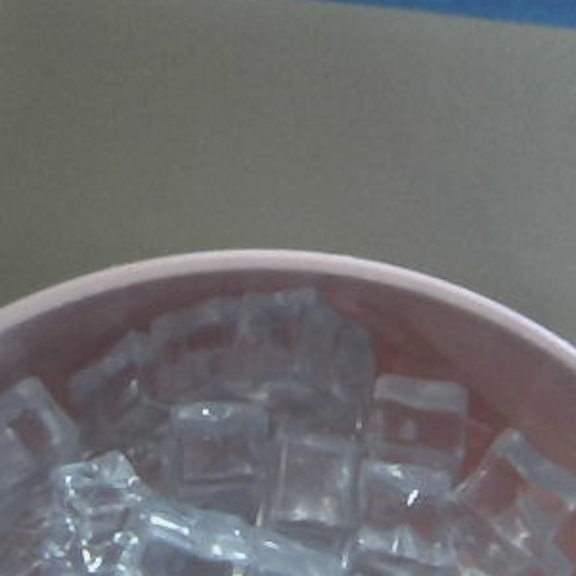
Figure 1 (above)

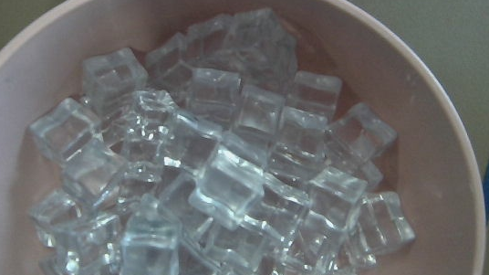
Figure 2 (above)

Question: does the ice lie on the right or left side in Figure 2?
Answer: Left.

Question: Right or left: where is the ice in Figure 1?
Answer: Right.

